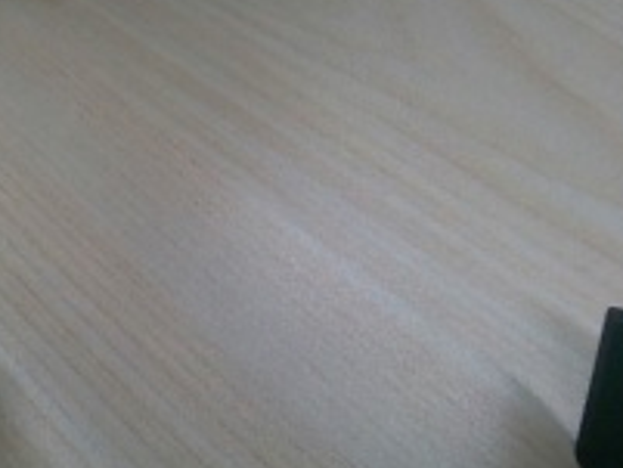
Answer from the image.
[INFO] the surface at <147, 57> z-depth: 5.1 inches
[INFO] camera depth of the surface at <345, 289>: 4.3 inches
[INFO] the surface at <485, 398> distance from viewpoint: 4.1 inches
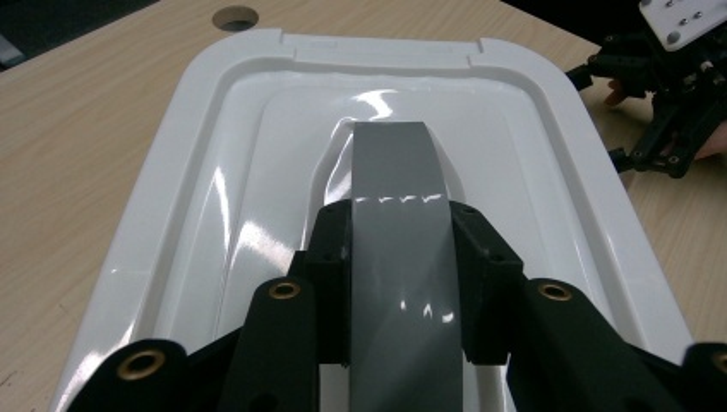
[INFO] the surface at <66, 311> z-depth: 9.1 inches
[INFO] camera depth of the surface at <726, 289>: 10.7 inches
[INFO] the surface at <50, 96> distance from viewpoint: 12.9 inches
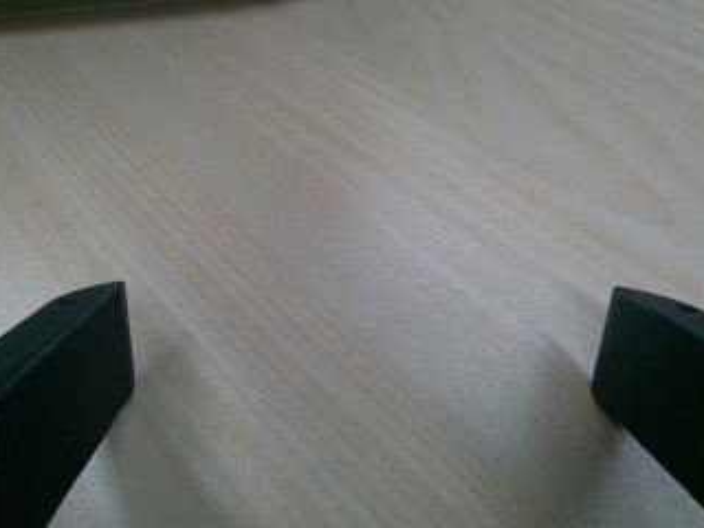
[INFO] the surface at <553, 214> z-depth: 4.7 inches
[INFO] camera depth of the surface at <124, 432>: 3.5 inches
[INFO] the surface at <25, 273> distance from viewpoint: 4.0 inches
